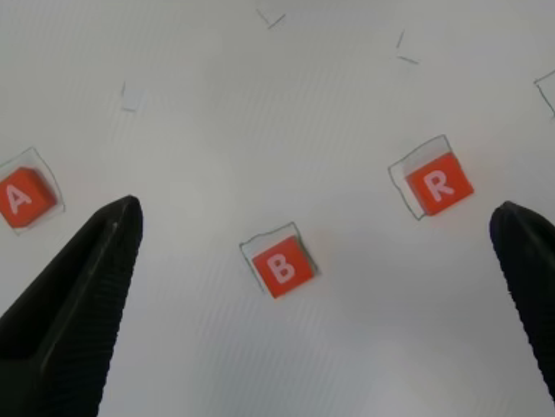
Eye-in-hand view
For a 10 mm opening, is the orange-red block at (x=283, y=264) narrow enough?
No.

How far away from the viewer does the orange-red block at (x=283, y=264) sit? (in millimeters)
294 mm, roughly.

